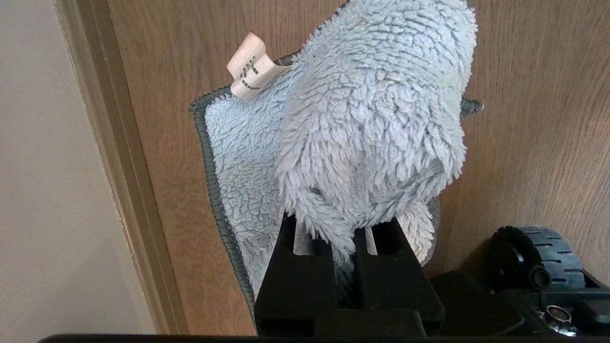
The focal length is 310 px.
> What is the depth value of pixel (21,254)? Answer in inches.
13.2 in
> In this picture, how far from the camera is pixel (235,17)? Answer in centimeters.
41.5 cm
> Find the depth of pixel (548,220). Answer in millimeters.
511 mm
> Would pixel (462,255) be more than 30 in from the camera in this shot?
No
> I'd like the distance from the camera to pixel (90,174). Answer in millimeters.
426 mm
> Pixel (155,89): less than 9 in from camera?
No
